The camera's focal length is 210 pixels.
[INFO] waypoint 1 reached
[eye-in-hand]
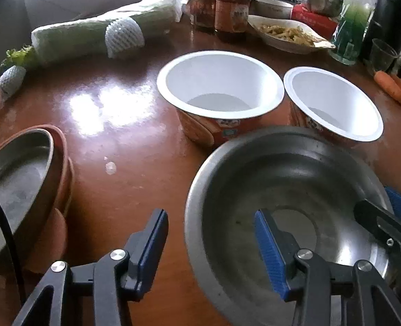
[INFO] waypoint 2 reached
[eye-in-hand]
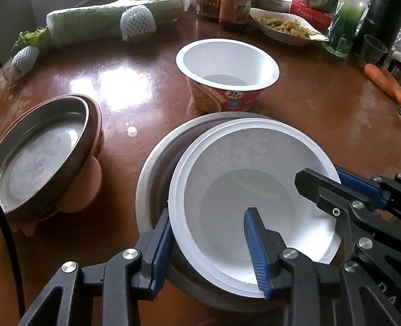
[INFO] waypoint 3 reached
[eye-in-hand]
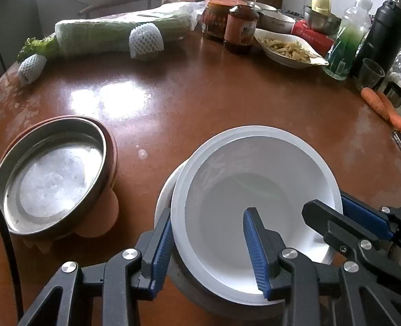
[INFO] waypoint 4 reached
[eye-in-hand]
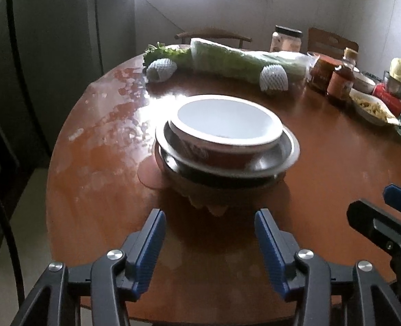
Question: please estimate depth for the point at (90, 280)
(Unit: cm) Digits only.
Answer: 6.8

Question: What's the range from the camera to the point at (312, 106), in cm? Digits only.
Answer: 42.3

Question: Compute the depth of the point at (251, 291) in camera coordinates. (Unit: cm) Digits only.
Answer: 16.1

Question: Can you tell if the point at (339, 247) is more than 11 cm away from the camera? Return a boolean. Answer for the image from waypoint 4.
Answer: True

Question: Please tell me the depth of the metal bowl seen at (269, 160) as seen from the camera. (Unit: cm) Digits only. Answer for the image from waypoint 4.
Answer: 17.5

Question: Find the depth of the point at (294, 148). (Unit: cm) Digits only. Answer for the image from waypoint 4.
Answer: 19.0

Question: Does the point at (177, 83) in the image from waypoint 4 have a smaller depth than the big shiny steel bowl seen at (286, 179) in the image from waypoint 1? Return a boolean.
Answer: False

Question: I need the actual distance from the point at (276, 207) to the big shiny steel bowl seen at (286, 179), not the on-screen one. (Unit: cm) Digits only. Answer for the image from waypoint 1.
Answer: 2.4

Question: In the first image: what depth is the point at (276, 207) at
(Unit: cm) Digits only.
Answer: 15.4

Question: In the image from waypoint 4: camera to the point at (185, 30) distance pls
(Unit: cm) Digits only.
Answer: 122.0

